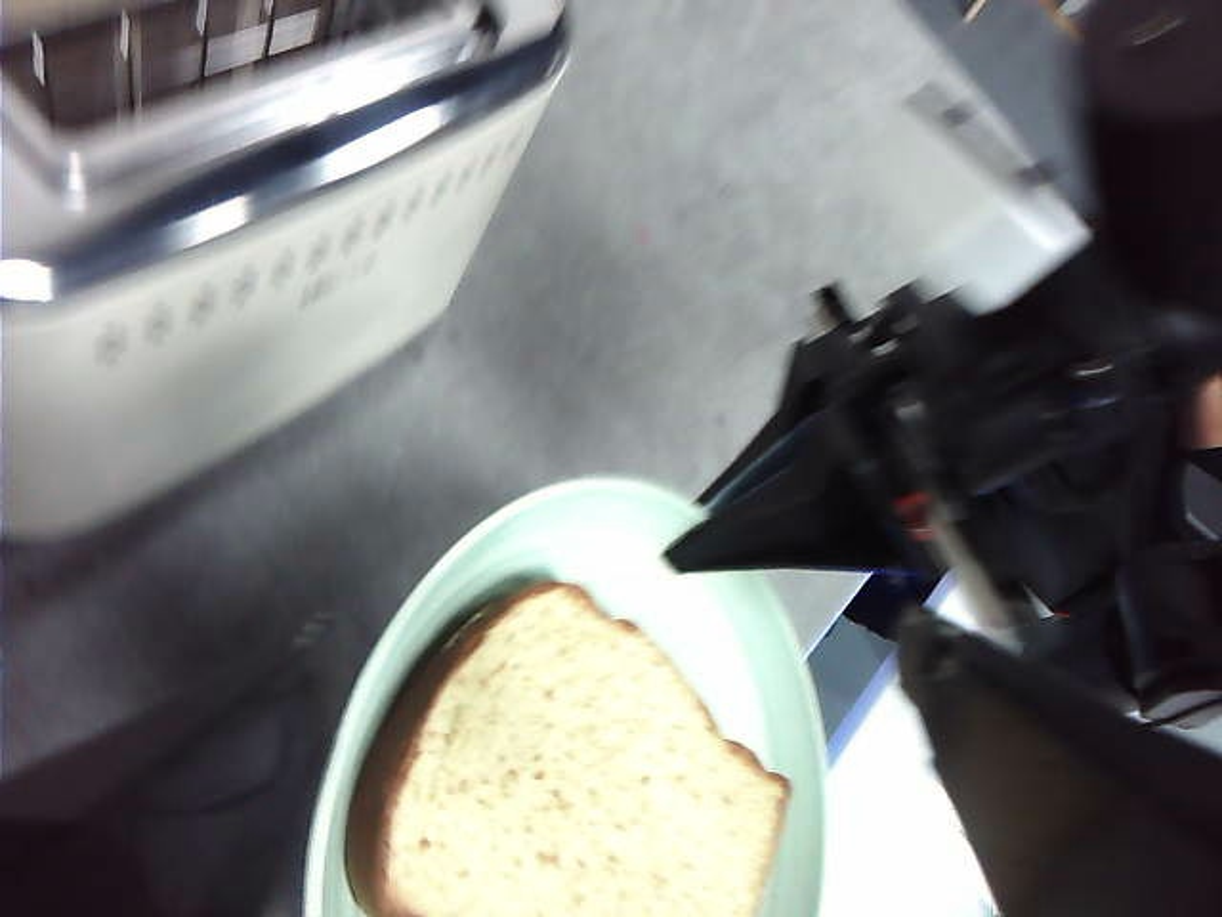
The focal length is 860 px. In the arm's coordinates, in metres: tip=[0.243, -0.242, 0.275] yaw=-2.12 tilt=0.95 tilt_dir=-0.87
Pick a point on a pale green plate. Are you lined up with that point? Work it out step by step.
Pale green plate: pixel (596, 533)
Where the gripper would land if lowered vertically: (354, 834)
Gap right in the image: about 0.028 m
Gap up in the image: about 0.058 m
Image right, in the arm's axes = (cos(yaw), sin(yaw)) = (cos(-2.12), sin(-2.12)) = (-0.522, -0.853)
Image up, in the arm's axes = (-sin(yaw), cos(yaw)) = (0.853, -0.522)
Move = gap right * image right + gap up * image up = 0.028 * (-0.522, -0.853) + 0.058 * (0.853, -0.522) = (0.035, -0.054) m
New position = tip + move = (0.243, -0.242) + (0.035, -0.054) = (0.278, -0.296) m
Distance to move = sqrt(0.035^2 + (-0.054)^2) = 0.064 m
Lined up (within 0.02 m)? 0.064 >= 0.02, so no
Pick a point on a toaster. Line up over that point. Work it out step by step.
Toaster: pixel (252, 186)
Where the gripper would land if lowered vertically: (354, 834)
Gap right in the image: about -0.077 m
Gap up in the image: about 0.138 m
Image right, in the arm's axes = (cos(yaw), sin(yaw)) = (cos(-2.12), sin(-2.12)) = (-0.522, -0.853)
Image up, in the arm's axes = (-sin(yaw), cos(yaw)) = (0.853, -0.522)
Move = gap right * image right + gap up * image up = -0.077 * (-0.522, -0.853) + 0.138 * (0.853, -0.522) = (0.158, -0.006) m
New position = tip + move = (0.243, -0.242) + (0.158, -0.006) = (0.401, -0.248) m
Distance to move = sqrt(0.158^2 + (-0.006)^2) = 0.158 m
Lined up to begin with (within 0.02 m)? 0.158 >= 0.02, so no
